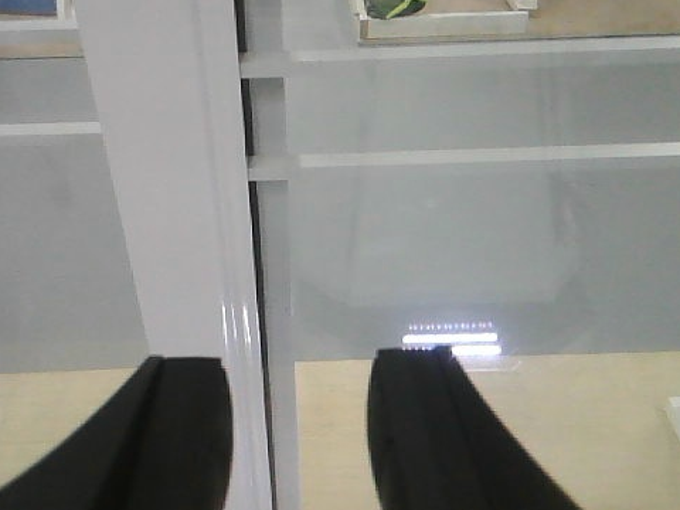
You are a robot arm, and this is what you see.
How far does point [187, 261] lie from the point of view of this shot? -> 44.4 centimeters
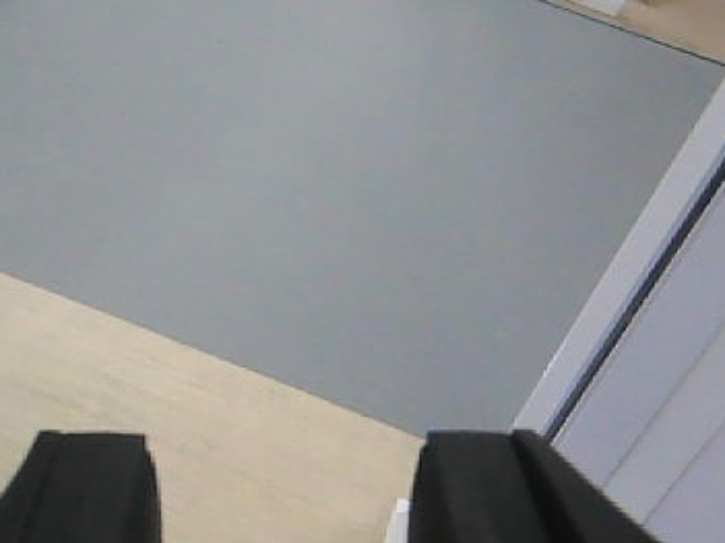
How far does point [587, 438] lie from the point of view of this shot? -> 53.4 centimeters
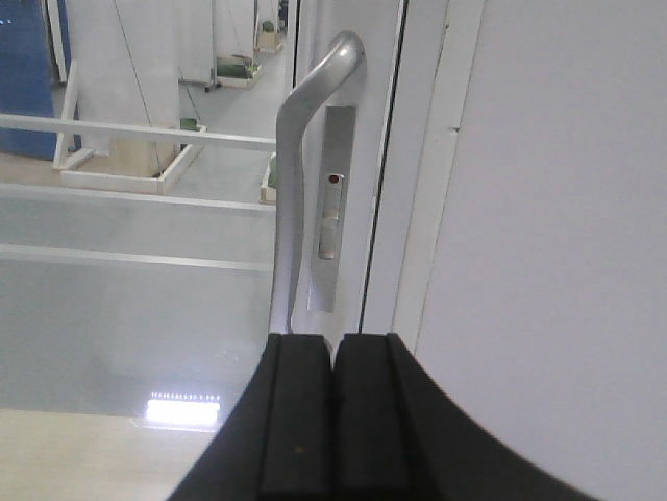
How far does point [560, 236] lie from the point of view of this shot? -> 52.4 centimeters
